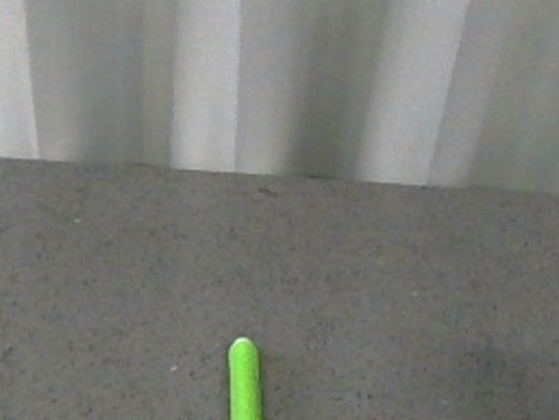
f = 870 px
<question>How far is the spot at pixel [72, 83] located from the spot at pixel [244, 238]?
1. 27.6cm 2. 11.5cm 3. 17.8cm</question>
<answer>3. 17.8cm</answer>
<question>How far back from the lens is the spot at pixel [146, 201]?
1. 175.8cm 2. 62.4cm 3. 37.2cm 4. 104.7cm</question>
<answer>2. 62.4cm</answer>
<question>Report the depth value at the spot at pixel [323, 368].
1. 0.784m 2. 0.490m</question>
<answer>2. 0.490m</answer>
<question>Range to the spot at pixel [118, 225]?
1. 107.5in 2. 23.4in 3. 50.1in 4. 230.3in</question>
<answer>2. 23.4in</answer>
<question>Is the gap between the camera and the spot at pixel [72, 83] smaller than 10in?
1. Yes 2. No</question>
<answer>2. No</answer>
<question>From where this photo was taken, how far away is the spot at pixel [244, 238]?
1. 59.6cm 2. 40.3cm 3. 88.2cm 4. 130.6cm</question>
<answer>1. 59.6cm</answer>
